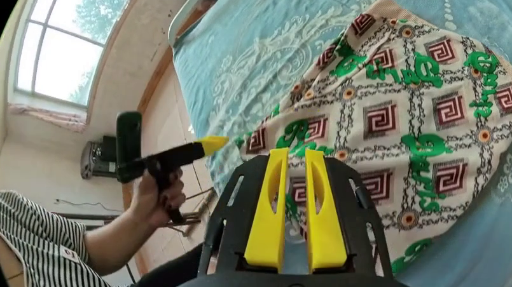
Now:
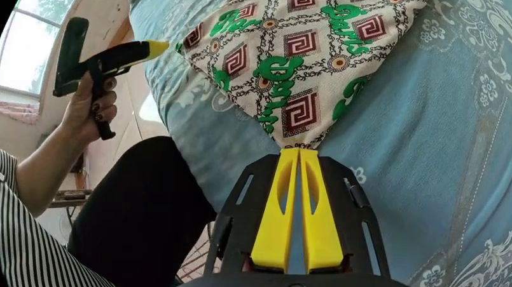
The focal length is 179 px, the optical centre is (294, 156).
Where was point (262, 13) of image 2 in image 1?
[335, 136]
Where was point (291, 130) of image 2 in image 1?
hidden
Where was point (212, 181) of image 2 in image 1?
out of view
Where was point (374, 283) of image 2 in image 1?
on the gripper
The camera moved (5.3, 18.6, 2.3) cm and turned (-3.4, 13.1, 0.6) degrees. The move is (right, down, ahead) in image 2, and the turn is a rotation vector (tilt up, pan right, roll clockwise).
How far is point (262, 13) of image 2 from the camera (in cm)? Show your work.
Same point in image 1: (335, 136)
Lens distortion: too large to triangulate
Depth by eye ~ 23.0 cm
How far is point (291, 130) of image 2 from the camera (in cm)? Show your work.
Same point in image 1: hidden, so can't triangulate
Depth by eye ~ 21.0 cm
